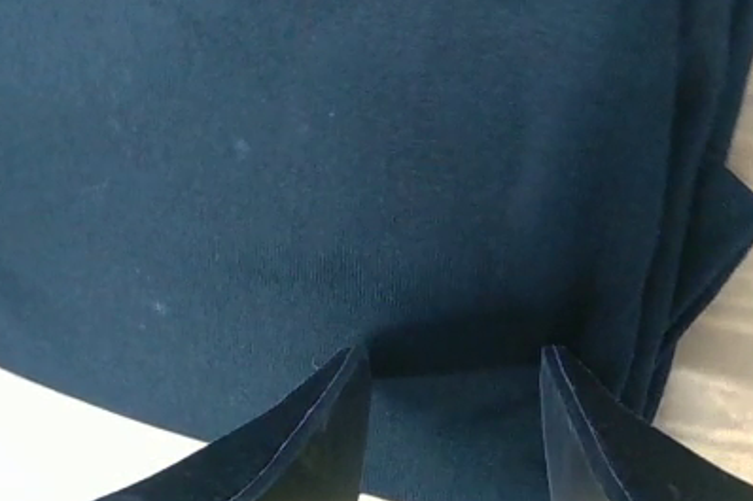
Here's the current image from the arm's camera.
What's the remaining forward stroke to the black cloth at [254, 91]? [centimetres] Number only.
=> 4.2
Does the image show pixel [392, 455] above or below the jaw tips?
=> below
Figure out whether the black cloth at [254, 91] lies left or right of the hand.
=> left
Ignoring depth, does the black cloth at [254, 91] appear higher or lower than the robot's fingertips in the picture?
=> higher
